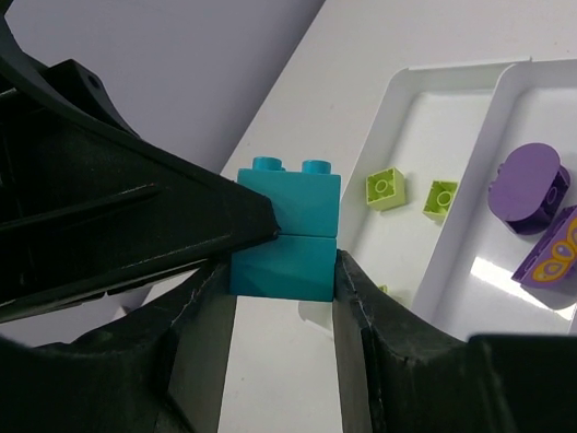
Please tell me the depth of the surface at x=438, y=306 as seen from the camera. Its depth is about 344 millimetres.
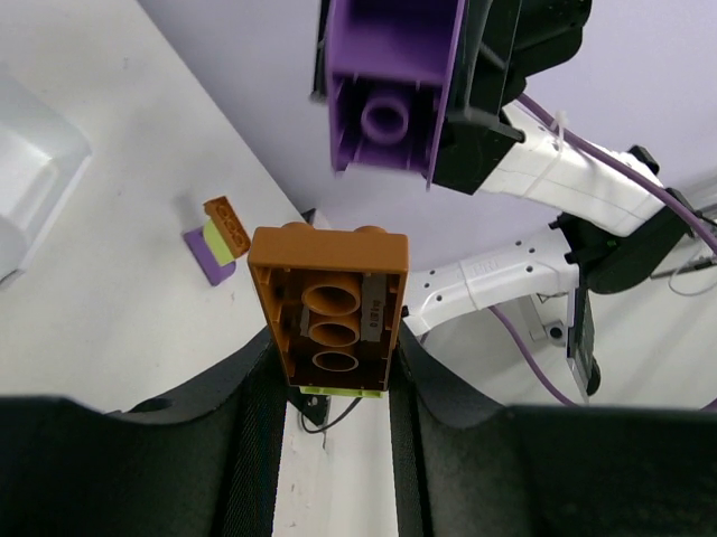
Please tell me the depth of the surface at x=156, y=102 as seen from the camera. Its depth is about 501 millimetres.
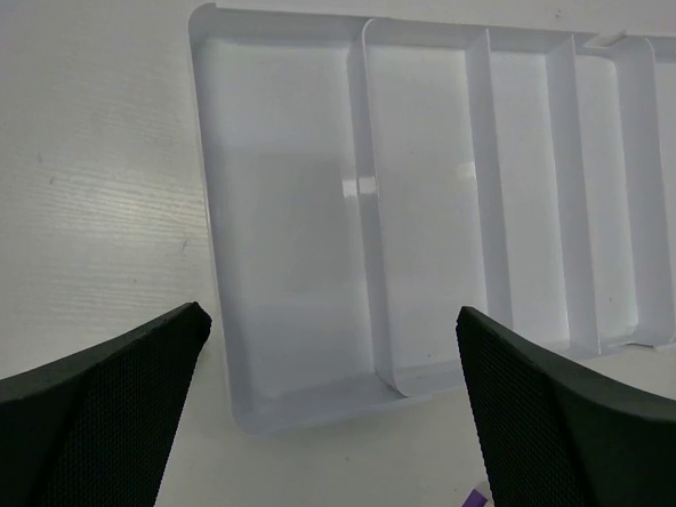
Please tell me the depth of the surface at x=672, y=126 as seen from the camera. Its depth is about 423 millimetres.
